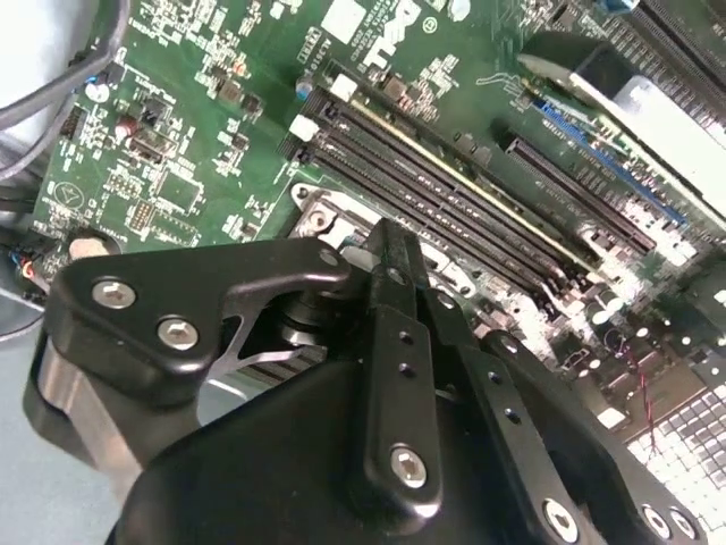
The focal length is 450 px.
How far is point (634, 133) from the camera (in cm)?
11.8
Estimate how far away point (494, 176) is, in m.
0.197
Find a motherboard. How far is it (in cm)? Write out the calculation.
Pixel: (251, 119)
Opposite edges: (41, 193), (710, 193)
Apparent size = 710 - 41 = 669 px
True size ≈ 25.3 cm
Depth = focal length × true size / apparent size = 450 × 25.3 / 669 = 17.0 cm
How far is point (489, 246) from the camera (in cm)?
21.5
